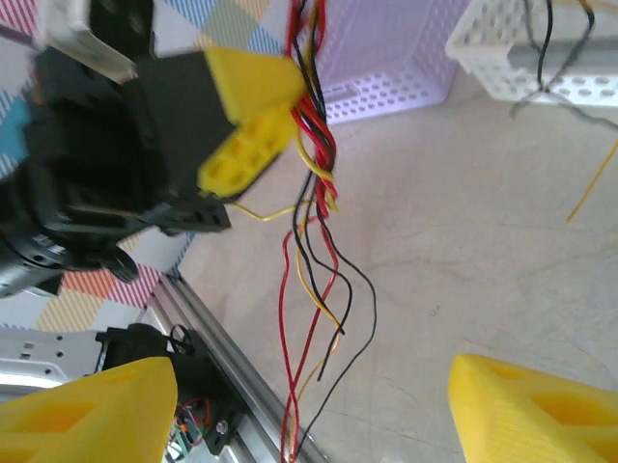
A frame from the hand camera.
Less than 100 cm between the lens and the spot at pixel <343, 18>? Yes
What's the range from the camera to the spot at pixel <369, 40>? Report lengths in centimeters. 56.4 cm
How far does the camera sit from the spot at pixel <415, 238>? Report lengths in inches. 14.4 in
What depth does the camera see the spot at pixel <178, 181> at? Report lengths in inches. 5.7 in
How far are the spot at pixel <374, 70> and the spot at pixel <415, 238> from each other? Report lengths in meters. 0.177 m
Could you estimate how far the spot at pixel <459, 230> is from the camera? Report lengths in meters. 0.338 m
